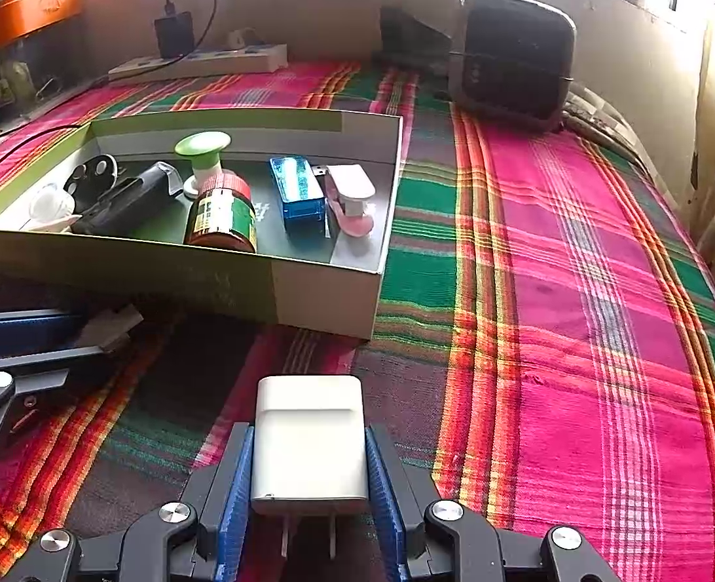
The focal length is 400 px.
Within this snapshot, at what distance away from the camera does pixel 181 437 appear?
0.399 ft

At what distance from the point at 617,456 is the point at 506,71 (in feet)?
1.086

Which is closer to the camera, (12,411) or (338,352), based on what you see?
(12,411)

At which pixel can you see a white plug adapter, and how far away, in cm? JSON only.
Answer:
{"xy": [310, 431], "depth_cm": 10.7}

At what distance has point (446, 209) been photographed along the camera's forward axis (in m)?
0.231

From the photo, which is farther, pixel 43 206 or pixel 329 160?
pixel 329 160

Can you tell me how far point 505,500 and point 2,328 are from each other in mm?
195

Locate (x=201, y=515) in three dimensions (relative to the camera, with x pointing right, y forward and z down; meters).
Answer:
(-0.032, 0.070, 0.046)

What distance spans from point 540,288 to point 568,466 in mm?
92

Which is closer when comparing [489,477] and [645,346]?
[489,477]

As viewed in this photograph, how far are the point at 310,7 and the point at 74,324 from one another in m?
0.535

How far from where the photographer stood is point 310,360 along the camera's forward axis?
0.149m

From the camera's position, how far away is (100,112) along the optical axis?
1.214 feet

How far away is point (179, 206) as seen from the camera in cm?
21.5

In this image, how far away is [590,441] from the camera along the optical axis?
0.130 m

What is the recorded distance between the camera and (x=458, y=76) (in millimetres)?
342

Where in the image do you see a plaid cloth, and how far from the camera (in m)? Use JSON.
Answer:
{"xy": [568, 319], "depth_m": 0.175}

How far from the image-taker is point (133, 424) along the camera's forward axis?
122 mm

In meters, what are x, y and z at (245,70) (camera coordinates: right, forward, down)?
(-0.130, 0.442, -0.283)
